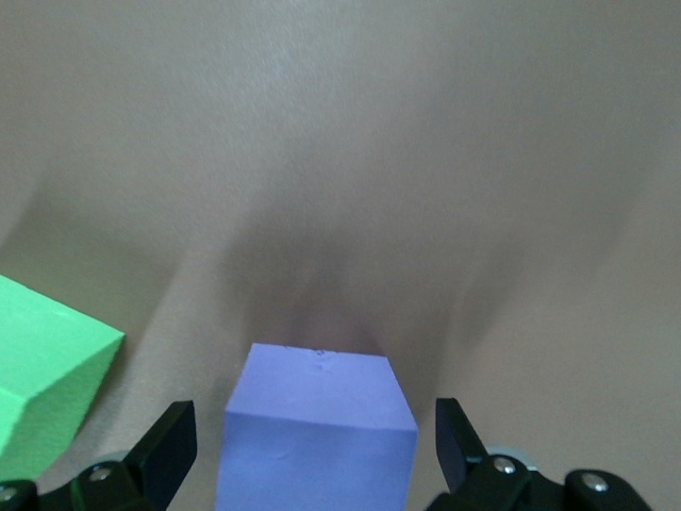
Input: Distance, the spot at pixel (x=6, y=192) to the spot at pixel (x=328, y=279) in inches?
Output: 5.3
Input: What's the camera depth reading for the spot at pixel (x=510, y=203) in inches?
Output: 7.0
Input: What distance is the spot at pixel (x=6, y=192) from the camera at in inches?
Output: 6.4
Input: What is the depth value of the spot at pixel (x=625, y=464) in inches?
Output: 7.8
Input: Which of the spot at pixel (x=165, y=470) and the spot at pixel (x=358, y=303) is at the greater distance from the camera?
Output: spot at pixel (x=358, y=303)
